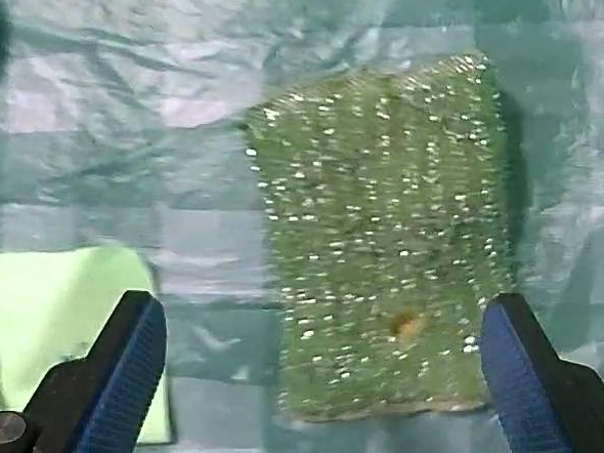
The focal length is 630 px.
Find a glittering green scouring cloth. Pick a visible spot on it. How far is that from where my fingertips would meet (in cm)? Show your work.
Where the fingertips would meet: pixel (329, 324), depth ≈ 12.9 cm
Glittering green scouring cloth: pixel (381, 171), depth ≈ 18.9 cm
Ahead = object depth − fingertip depth = 18.9 − 12.9 = 6.0 cm
Right of the fingertips ≈ 1.6 cm
Down from the fingertips ≈ -3.0 cm
Total distance = √(ahead² + right² + down²) = √(6.0² + 1.6² + (-3.0)²) = 6.9 cm
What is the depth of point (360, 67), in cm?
20.3
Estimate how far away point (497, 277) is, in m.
0.180
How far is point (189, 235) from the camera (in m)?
0.207
